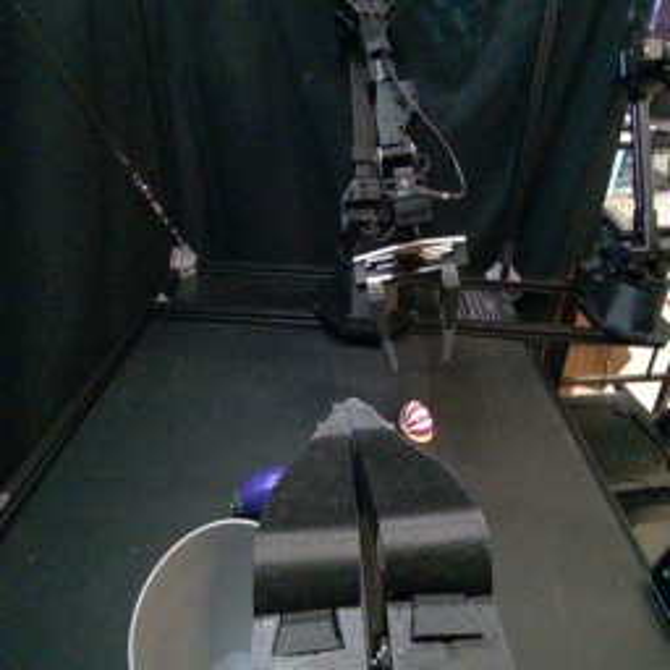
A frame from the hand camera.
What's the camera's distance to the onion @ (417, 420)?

About 641 mm from the camera.

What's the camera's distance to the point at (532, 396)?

About 703 mm from the camera.

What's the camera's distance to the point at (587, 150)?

About 945 mm from the camera.

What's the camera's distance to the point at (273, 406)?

About 688 mm from the camera.

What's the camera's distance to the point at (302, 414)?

About 673 mm from the camera.

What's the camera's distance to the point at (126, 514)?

About 537 mm from the camera.

